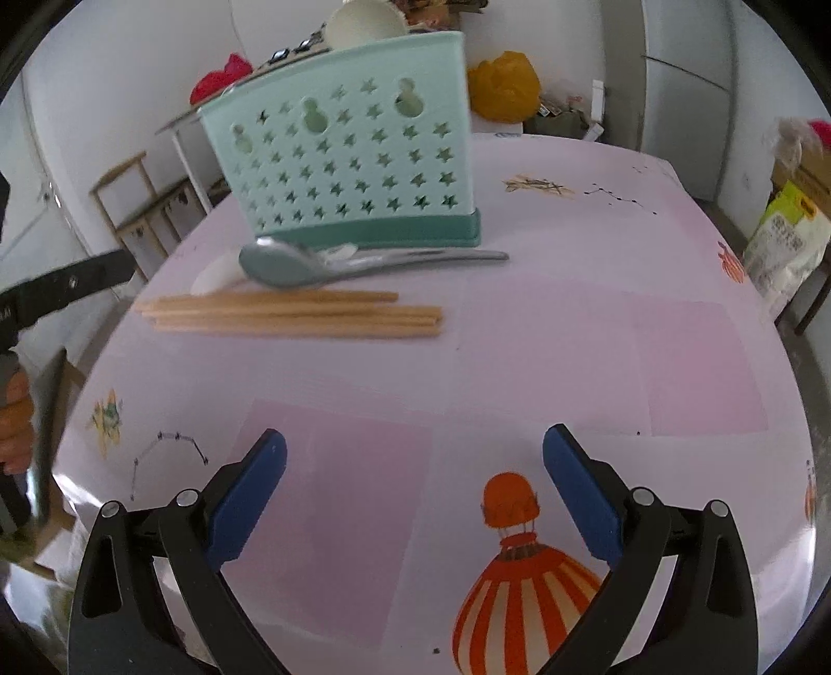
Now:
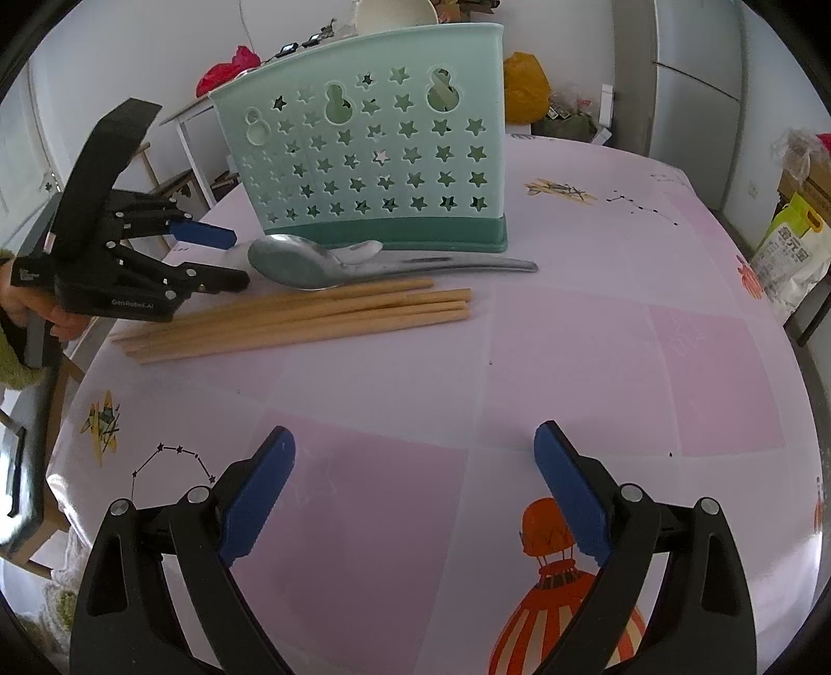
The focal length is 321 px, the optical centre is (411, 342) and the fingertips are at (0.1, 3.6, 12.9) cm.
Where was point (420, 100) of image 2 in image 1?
[389, 108]
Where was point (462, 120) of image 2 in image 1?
[428, 125]
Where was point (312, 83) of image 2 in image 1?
[291, 98]
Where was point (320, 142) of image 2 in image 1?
[301, 151]
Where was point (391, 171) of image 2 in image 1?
[367, 175]
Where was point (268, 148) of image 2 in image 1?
[255, 158]
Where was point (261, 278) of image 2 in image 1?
[252, 278]
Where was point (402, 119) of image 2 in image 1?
[374, 127]
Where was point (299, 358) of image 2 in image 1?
[286, 352]
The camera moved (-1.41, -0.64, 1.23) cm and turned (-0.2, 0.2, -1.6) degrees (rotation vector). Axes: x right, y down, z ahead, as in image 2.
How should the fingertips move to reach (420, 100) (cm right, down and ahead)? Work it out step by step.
Same point in image 1: (389, 108)
Lens distortion: too large to triangulate
Depth ~ 13.4 cm
Right of the camera ~ 0.5 cm
Down from the camera ~ -12.9 cm
From the fingertips = (right, down, depth) - fingertips = (0.5, -12.9, 13.4) - (0.1, 3.6, 12.9) = (0.4, -16.5, 0.5) cm
Is that point where the fingertips would close? no
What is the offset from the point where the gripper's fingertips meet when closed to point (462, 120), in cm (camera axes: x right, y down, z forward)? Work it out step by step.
Same point in image 1: (428, 125)
Lens distortion: too large to triangulate
Depth ~ 13.8 cm
Right of the camera ~ 2.7 cm
Down from the camera ~ -11.7 cm
From the fingertips = (right, down, depth) - fingertips = (2.7, -11.7, 13.8) - (0.1, 3.6, 12.9) = (2.6, -15.3, 0.9) cm
Is that point where the fingertips would close? no
